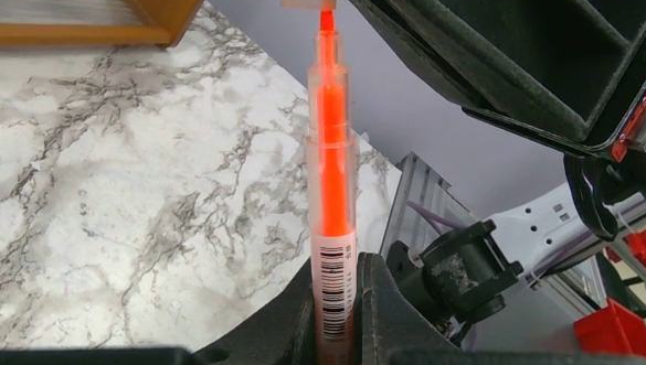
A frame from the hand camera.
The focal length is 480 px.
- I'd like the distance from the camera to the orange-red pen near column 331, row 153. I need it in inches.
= 3.6
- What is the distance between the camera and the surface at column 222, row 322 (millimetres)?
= 397
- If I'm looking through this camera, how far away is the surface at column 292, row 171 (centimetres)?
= 57.0
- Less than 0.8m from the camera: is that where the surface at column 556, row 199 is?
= Yes
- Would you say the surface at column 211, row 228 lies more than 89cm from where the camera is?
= No
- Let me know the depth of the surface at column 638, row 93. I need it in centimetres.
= 10.5
